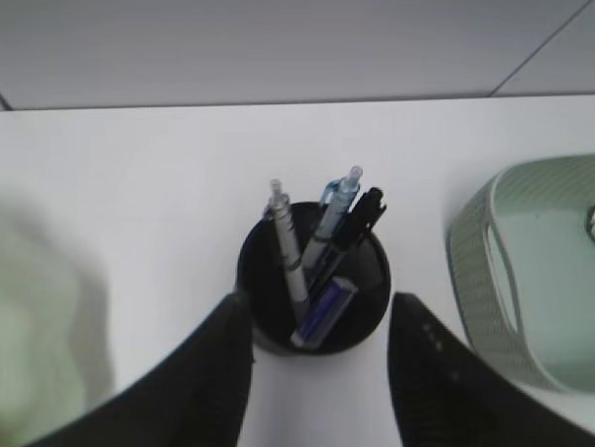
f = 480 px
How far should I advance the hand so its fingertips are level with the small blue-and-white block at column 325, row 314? 0.109 m
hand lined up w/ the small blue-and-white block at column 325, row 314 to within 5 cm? no
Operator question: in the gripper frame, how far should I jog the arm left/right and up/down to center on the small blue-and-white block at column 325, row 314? right: 0.005 m and down: 0.073 m
